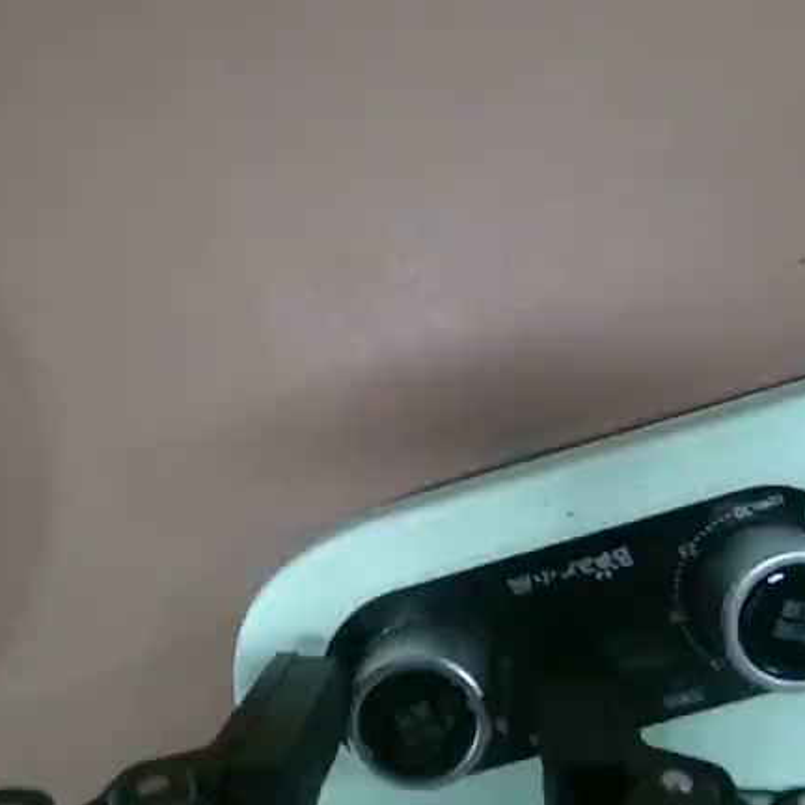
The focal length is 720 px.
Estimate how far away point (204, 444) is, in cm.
22.5
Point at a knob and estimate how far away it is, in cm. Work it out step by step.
Position in the image: (420, 716)
Edges: (421, 627), (421, 787)
Size in pixels = 787 − 627 = 160 px
Physical size ≈ 3.4 cm
Distance from the camera = focal length × physical size / size in pixels = 720 × 3.4 / 160 = 15.3 cm
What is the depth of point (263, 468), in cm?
22.5
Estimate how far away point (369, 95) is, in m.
0.209
